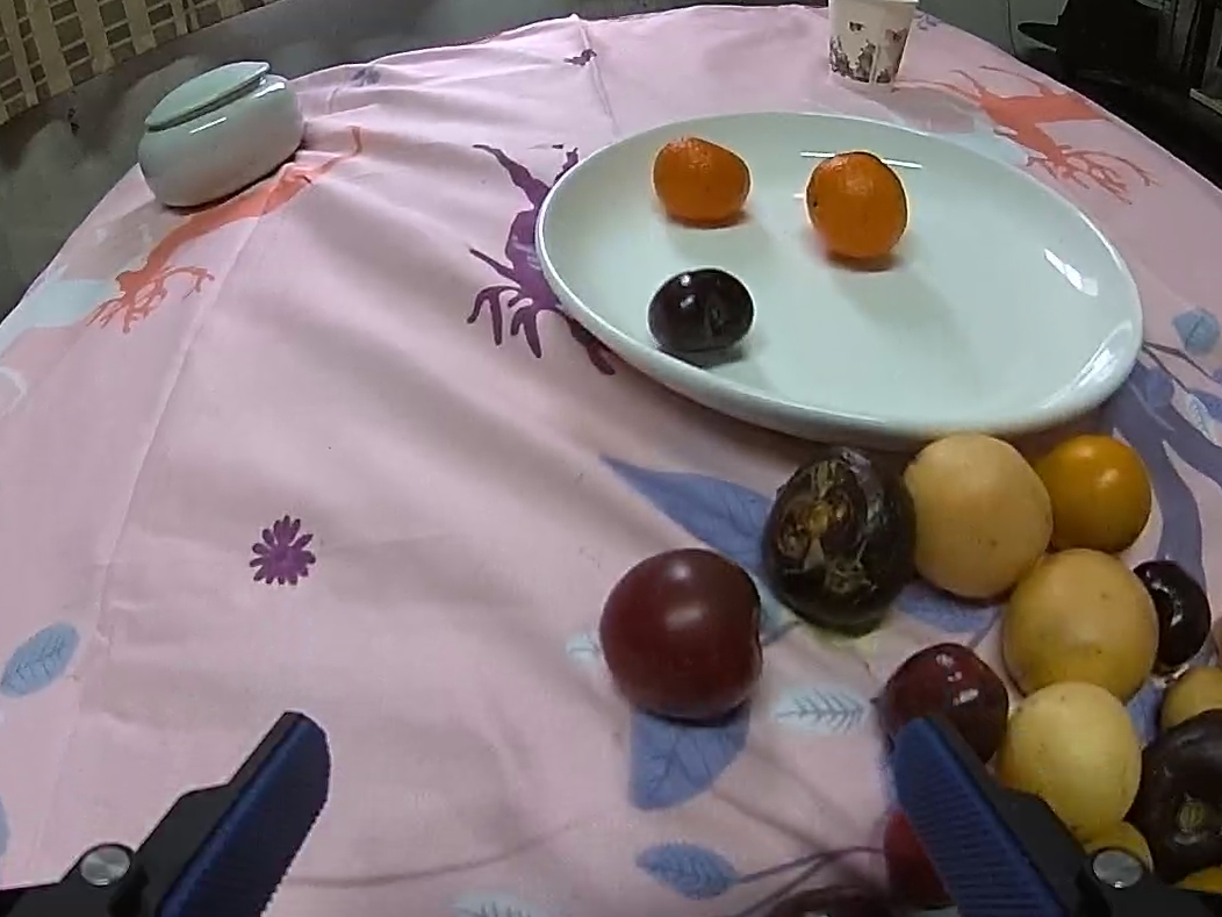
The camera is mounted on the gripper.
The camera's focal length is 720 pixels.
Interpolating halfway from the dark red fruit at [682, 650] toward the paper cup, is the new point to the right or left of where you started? Right.
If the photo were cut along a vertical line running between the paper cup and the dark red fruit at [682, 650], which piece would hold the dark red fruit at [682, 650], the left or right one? Left.
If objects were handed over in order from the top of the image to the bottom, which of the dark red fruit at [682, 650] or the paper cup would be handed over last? The dark red fruit.
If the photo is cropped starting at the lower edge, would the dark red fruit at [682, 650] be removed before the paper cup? Yes.
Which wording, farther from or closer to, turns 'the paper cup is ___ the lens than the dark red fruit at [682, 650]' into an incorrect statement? Closer to.
